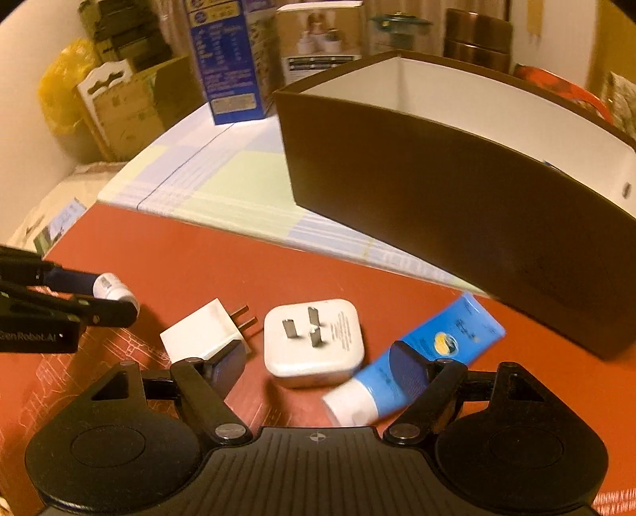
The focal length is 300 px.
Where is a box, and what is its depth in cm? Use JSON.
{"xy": [235, 40], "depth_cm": 31.6}
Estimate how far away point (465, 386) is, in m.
0.081
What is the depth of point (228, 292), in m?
0.230
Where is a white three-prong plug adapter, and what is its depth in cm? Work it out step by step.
Position in the image: (314, 346)
Endpoints: (264, 350), (361, 338)
Size in pixels = √((361 - 264)² + (350 - 338)²) = 98 px
Real size ≈ 5.7 cm
Distance = focal length · real size / size in pixels = 300 · 5.7 / 98 = 17.4 cm
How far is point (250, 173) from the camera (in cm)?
33.2
